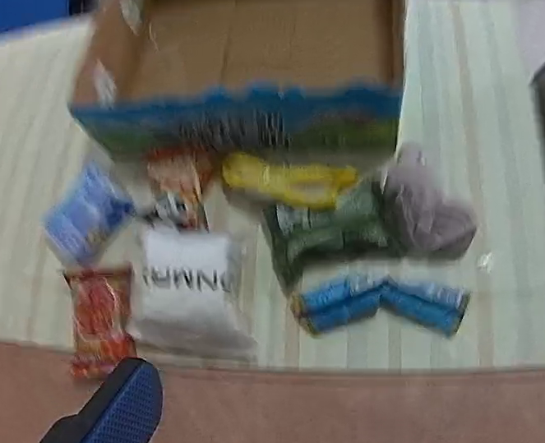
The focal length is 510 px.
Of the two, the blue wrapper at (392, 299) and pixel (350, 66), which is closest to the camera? The blue wrapper at (392, 299) is nearer the lens.
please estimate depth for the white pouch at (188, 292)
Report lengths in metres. 0.480m.
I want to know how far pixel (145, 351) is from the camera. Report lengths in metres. It's roughly 0.535m from the lens.
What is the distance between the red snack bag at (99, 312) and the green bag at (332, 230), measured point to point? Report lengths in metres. Around 0.282m, point to point.
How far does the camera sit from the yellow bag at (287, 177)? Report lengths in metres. Somewhere near 0.543m.
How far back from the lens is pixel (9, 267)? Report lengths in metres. Close to 0.615m.
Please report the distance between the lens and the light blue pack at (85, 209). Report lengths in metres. 0.574m from the camera.
